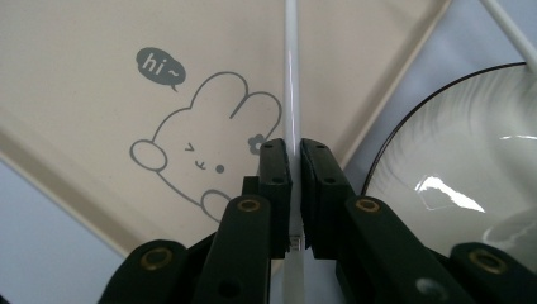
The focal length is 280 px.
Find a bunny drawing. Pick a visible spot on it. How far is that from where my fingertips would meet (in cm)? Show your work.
Where the fingertips would meet: at (289, 168), depth ≈ 11.2 cm
Bunny drawing: at (209, 145), depth ≈ 14.7 cm
Forward = object depth - fingertip depth = 14.7 - 11.2 = 3.5 cm
Right of the fingertips ≈ -4.0 cm
Down from the fingertips ≈ -1.0 cm
Straight-line distance = √(forward² + right² + down²) = √(3.5² + (-4.0)² + (-1.0)²) = 5.4 cm
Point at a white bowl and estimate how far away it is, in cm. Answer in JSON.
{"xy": [457, 145], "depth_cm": 14.2}
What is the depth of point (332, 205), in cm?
7.8
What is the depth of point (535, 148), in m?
0.140
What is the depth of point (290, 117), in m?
0.113
